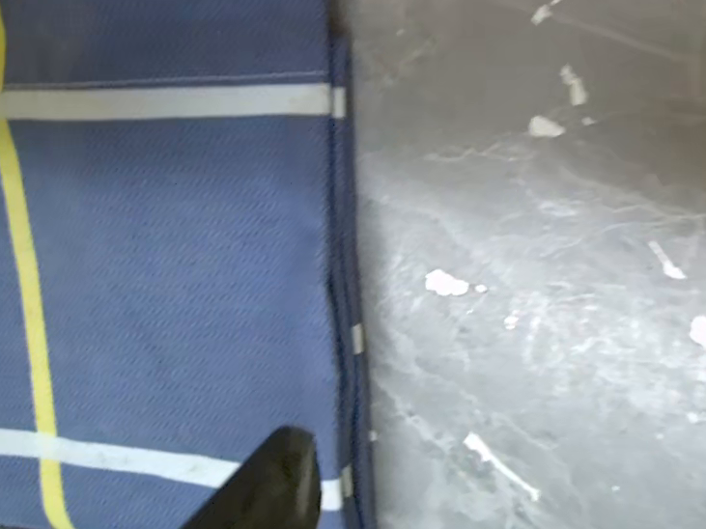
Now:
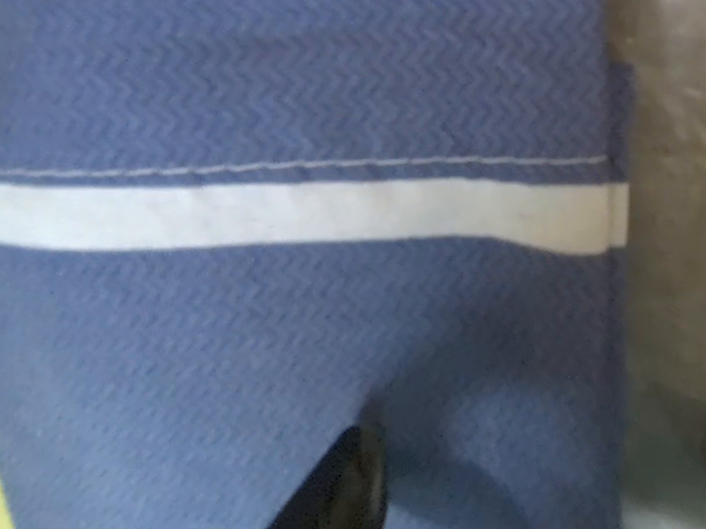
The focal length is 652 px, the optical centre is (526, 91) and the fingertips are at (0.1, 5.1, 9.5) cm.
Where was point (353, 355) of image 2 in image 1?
[218, 176]
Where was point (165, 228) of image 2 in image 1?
[137, 108]
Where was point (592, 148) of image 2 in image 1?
[320, 67]
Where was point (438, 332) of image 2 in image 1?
[260, 161]
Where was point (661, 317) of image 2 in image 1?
[371, 161]
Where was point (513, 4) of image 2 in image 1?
[288, 9]
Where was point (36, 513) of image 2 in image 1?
[55, 286]
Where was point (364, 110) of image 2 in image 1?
[226, 54]
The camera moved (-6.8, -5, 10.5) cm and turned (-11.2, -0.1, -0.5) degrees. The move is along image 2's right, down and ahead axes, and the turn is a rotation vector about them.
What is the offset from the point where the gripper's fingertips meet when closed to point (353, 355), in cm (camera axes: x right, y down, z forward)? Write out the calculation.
Same point in image 1: (218, 176)
Lens distortion: small
Corrected for the turn = (218, 176) rotated by (11.2, 0.1, 0.5) degrees = (221, 45)
Shift in y = 45 - 355 = -310 px
Pixels from centre = 45 - 91 = -46 px
Depth = (focal length · move down - pixels from centre · move ahead) / shift = (652 · (-5) - (-46) · 10.5) / (-310) = (-3260 - (-483)) / (-310) = -2777 / (-310) = 9.0 cm
Right of the camera ≈ -2.4 cm
Down from the camera ≈ 3.4 cm
Offset = (right, down, depth) - fingertips = (-2.4, 3.4, 9.0) - (0.1, 5.1, 9.5) = (-2.5, -1.7, -0.5) cm
Would closing now pinch that exact spot? maybe
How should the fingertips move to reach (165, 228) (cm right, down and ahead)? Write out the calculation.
Same point in image 1: (137, 108)
Lens distortion: small
Corrected for the turn = (137, 108) rotated by (11.2, 0.1, 0.5) degrees = (133, -24)
Shift in y = -24 - 228 = -252 px
Pixels from centre = -24 - 91 = -115 px
Depth = (focal length · move down - pixels from centre · move ahead) / shift = (652 · (-5) - (-115) · 10.5) / (-252) = (-3260 - (-1207.5)) / (-252) = -2052.5 / (-252) = 8.1 cm
Right of the camera = (x - centre x) · depth / focal length = (165 - 526) · 8.1 / 652 = -4.5 cm
Down from the camera = (y - centre y) · depth / focal length = (228 - 91) · 8.1 / 652 = 1.7 cm
Offset = (right, down, depth) - fingertips = (-4.5, 1.7, 8.1) - (0.1, 5.1, 9.5) = (-4.6, -3.4, -1.4) cm
Would closing now pinch that exact spot? no
